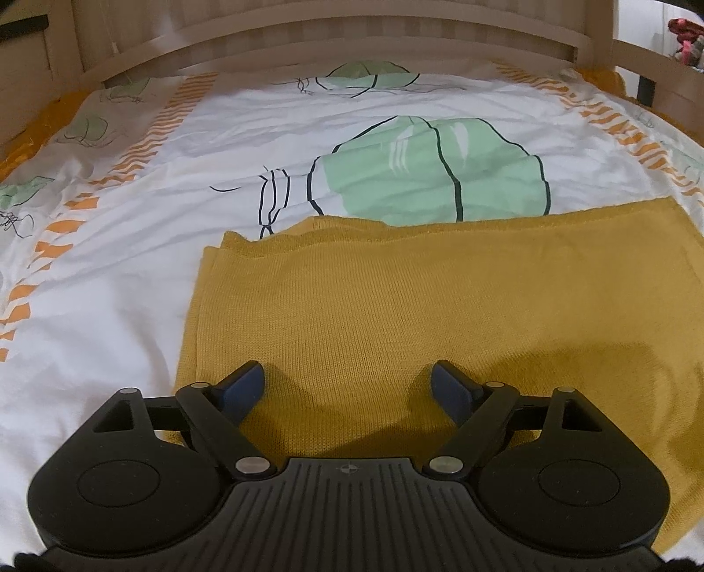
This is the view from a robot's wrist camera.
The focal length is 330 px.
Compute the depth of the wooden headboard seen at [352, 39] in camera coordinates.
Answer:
About 30.6 inches.
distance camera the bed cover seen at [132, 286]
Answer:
About 7.5 inches.
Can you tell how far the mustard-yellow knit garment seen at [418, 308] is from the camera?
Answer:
About 6.5 inches.
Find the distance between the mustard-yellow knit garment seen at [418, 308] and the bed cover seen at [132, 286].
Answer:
About 7.3 inches.
